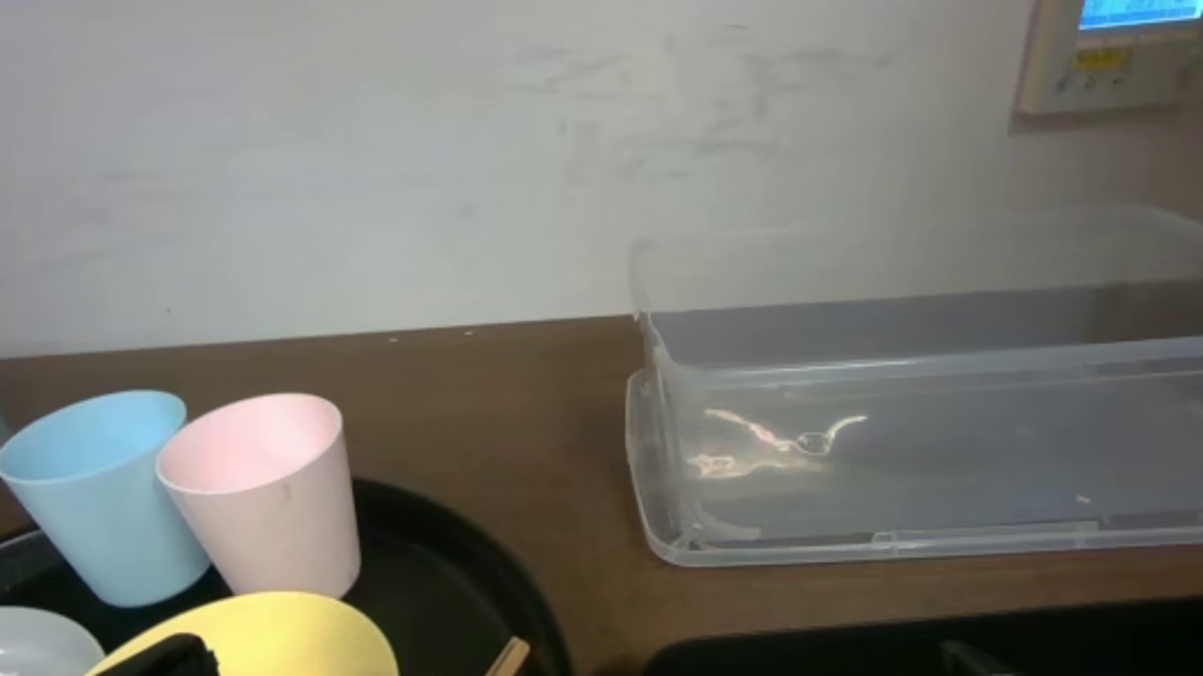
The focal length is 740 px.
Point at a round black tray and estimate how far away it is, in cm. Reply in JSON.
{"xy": [442, 590], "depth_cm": 33.8}
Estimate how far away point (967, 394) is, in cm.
30.0
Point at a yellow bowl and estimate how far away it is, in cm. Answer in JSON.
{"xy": [289, 638], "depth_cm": 28.4}
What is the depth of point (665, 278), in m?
0.61
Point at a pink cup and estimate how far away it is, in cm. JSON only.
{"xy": [269, 431], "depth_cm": 34.3}
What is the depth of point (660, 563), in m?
0.35
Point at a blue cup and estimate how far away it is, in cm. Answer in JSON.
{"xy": [112, 499], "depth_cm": 31.5}
